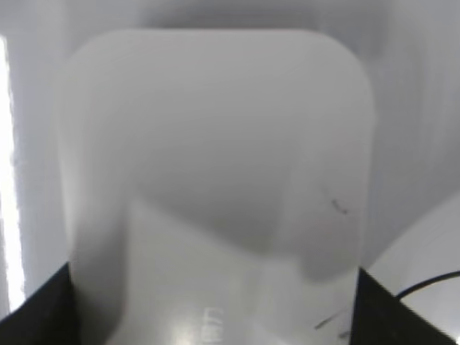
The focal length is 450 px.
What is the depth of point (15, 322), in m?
0.09
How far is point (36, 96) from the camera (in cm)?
12.1
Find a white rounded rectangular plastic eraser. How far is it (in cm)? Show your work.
Pixel: (215, 146)
Endpoints: (67, 227), (361, 227)
Apparent size = 361 - 67 = 294 px
Physical size ≈ 6.2 cm
Depth = focal length × physical size / apparent size = 450 × 6.2 / 294 = 9.5 cm
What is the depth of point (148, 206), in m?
0.09
